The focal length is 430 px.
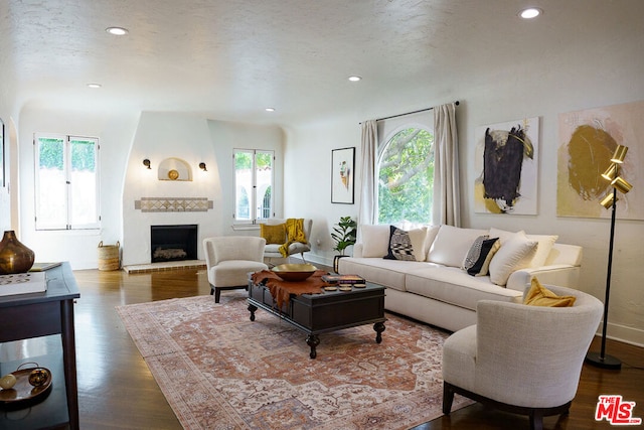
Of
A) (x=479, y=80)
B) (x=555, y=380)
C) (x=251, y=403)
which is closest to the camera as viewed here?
(x=555, y=380)

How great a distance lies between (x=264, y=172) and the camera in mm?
9016

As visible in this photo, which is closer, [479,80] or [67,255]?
[479,80]

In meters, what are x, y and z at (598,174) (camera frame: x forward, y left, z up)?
(4.02, -2.59, 0.38)

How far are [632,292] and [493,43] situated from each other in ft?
8.35

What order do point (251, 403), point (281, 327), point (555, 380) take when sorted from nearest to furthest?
point (555, 380), point (251, 403), point (281, 327)

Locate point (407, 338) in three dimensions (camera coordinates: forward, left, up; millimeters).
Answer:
(3896, -772, -1124)

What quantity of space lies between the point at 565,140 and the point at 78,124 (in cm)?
718

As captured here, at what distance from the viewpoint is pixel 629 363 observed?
11.2 feet

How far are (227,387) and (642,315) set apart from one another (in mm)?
3581

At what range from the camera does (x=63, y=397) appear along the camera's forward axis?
2488 millimetres

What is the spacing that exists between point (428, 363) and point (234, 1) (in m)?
3.03

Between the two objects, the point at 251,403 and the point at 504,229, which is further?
the point at 504,229

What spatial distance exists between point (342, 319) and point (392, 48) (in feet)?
8.15

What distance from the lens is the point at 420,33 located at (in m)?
3.59

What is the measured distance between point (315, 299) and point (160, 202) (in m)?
5.14

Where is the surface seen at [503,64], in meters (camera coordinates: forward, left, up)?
(4.41, -1.87, 1.54)

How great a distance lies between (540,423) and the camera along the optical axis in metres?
2.28

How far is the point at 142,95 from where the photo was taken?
6039 millimetres

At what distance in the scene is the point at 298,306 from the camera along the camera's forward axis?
3521mm

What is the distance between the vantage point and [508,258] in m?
3.81

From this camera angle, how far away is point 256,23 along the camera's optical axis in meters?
3.41

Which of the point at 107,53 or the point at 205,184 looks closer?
the point at 107,53
